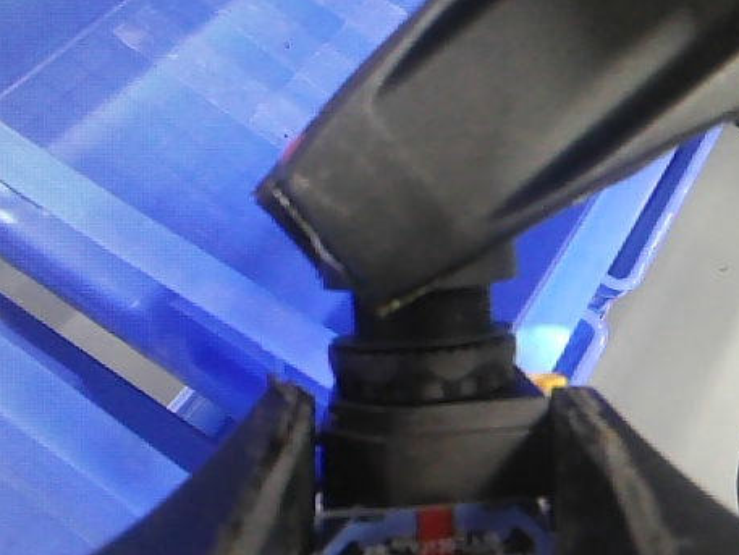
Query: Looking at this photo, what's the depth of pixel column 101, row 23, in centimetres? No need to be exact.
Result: 47 centimetres
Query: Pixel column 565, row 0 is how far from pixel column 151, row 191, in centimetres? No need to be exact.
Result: 37 centimetres
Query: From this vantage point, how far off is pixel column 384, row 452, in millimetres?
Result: 108 millimetres
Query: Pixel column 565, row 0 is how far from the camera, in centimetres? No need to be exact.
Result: 9 centimetres
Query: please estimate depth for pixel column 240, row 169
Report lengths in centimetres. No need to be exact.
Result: 44 centimetres
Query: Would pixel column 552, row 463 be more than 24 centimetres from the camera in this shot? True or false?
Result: False
